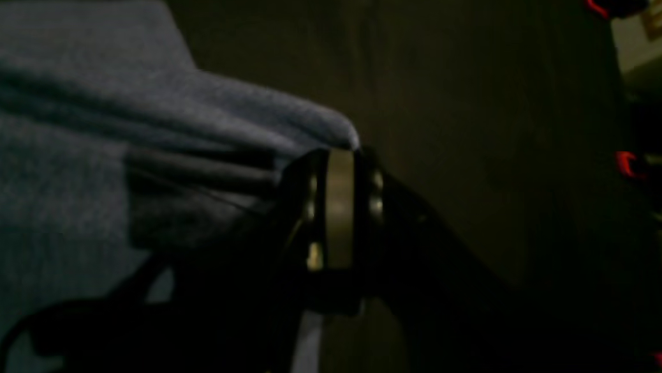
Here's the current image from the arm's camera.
Looking at this photo, what's the depth of the spot at pixel 590,139?
A: 0.355 m B: 0.756 m
A

Depth-wise, the spot at pixel 64,20 or the spot at pixel 469,53: which comes first?
A: the spot at pixel 469,53 B: the spot at pixel 64,20
B

If you stretched a string from the spot at pixel 64,20 straight to the spot at pixel 610,147, how long would it be?
A: 0.780 m B: 0.477 m C: 0.292 m D: 1.273 m
B

distance from camera to the spot at pixel 169,227?
A: 0.094 m B: 0.149 m C: 0.059 m D: 0.237 m
B

How far is the spot at pixel 145,163 from where the picture was taken?
A: 0.366 m B: 0.234 m C: 0.150 m D: 0.096 m
C

Could you estimate how far the spot at pixel 610,147 is from the camera?
A: 0.553 m B: 0.367 m
B

What's the distance to the spot at pixel 294,13 from the camera position?
A: 0.132 m B: 0.235 m
B

